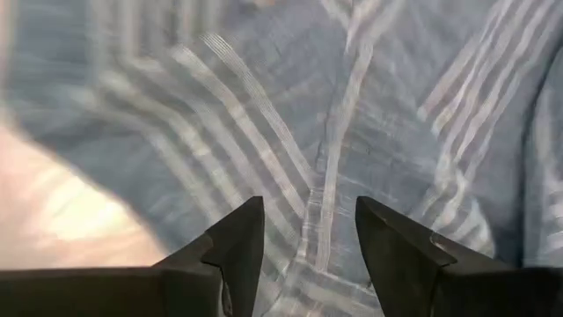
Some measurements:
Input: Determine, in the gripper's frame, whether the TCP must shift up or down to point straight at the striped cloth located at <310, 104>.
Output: Up.
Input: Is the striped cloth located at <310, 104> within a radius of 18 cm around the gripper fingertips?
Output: Yes.
